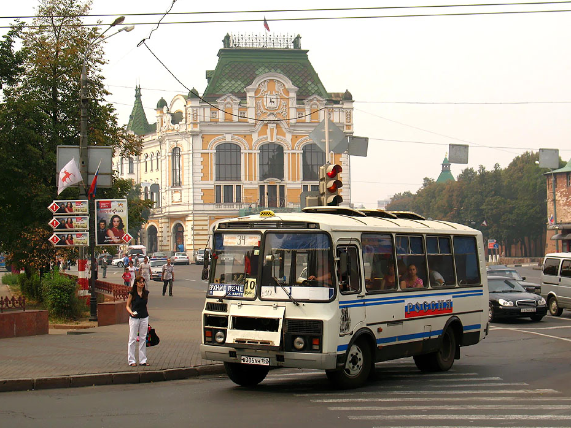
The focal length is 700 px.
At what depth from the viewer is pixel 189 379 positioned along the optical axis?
1242 cm

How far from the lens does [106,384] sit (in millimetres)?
11712

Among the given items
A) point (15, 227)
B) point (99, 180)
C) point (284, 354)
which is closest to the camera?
point (284, 354)

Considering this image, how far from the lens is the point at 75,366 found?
1252cm

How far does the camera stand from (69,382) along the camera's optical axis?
11402mm

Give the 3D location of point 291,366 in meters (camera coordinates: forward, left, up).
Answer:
(10.28, -0.09, -2.25)

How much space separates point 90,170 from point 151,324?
504 cm

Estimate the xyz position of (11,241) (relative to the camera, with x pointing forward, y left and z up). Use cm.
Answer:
(2633, 1033, -103)

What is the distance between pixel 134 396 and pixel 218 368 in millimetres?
2696

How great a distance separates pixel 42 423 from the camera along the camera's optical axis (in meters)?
8.42

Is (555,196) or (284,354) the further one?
(555,196)

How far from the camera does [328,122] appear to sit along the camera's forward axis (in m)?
22.5

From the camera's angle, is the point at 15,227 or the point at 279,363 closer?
the point at 279,363

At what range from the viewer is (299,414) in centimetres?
891

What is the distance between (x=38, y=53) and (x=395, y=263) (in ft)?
68.8

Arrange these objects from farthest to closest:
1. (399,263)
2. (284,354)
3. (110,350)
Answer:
(110,350)
(399,263)
(284,354)

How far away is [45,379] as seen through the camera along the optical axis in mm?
11265

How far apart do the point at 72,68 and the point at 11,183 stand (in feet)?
17.3

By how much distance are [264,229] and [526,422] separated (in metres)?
4.68

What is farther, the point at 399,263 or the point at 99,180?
the point at 99,180

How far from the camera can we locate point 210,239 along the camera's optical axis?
11.9 metres

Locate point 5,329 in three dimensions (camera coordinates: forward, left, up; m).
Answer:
(16.01, 6.43, -2.65)

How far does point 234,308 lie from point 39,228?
17183mm
